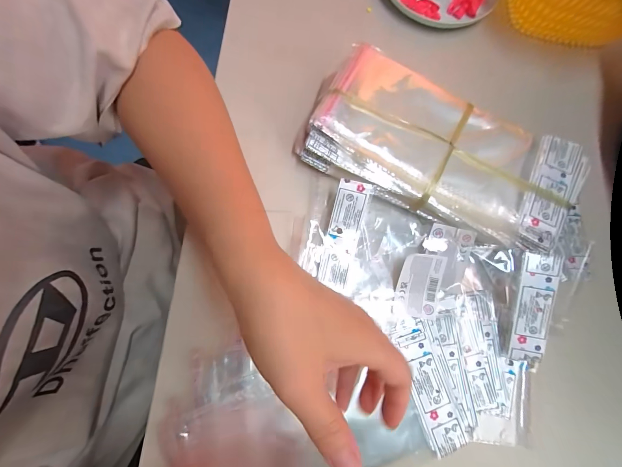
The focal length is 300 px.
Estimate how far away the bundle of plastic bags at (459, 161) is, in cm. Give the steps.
Endpoints: (320, 85), (574, 208)
Real size ≈ 27.1 cm
Size in pixels = sqrt((574 - 320)^2 + (208 - 85)^2) = 282 px
Depth = focal length * real size / size in pixels = 300 * 27.1 / 282 = 28.8 cm
